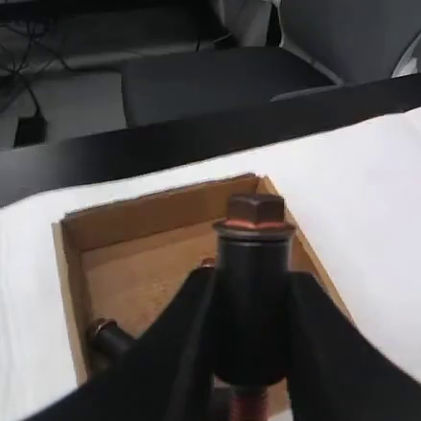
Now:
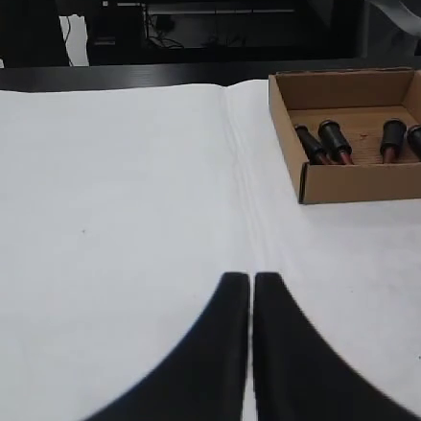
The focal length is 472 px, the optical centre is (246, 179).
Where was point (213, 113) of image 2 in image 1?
out of view
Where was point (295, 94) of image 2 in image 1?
[99, 232]
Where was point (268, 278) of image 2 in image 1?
on the gripper
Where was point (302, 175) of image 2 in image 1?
out of view
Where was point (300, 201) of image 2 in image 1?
out of view
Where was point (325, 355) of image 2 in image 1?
on the gripper
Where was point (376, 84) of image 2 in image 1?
[210, 199]
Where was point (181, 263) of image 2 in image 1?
out of view
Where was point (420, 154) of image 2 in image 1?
hidden
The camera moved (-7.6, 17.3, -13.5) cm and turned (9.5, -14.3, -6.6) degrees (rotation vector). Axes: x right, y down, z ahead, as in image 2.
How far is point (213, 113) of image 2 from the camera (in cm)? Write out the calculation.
Same point in image 1: out of view, so can't triangulate
Depth by eye ≈ 47.9 cm
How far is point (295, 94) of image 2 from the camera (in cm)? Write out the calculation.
Same point in image 1: (99, 232)
Lens distortion: small
With the camera's turn undone = (99, 232) rotated by (-9.5, 14.3, 6.6) degrees = (209, 299)
Shift in y = 299 - 94 = 205 px
Pixels from centre = 299 - 179 = 120 px
Depth = (focal length * move down - pixels from centre * move ahead) / shift = (472 * 17.3 - 120 * (-13.5)) / 205 = (8165.6 - (-1620)) / 205 = 9785.6 / 205 = 47.7 cm
